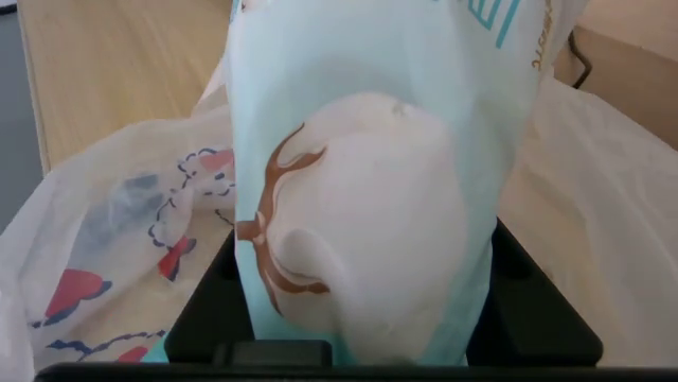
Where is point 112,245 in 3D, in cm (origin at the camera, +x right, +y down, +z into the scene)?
(-11.4, 2.8, 17.7)

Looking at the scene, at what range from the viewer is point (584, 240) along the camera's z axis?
21.5cm

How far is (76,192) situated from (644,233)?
0.321 metres

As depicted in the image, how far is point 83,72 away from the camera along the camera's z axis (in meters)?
0.366

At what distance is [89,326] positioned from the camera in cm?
16.5

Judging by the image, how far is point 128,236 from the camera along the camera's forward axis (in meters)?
0.184

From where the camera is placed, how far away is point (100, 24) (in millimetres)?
442

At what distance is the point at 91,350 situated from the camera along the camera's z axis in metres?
0.164

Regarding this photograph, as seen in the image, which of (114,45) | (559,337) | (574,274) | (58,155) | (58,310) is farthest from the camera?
(114,45)

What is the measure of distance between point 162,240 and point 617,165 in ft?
1.027

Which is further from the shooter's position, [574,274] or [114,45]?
[114,45]

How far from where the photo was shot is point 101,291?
6.73 inches

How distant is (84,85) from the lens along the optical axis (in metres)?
0.350

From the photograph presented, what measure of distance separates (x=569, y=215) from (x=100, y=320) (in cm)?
27.7

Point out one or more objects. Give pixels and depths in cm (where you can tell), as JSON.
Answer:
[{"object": "tissue pack", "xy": [370, 212]}, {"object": "shopping bag", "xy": [117, 233], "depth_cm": 18.0}]

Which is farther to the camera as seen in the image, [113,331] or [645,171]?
[645,171]

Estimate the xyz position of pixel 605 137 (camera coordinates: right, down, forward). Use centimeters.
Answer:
(21.3, -4.2, 27.6)

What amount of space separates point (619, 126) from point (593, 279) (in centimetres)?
15.9
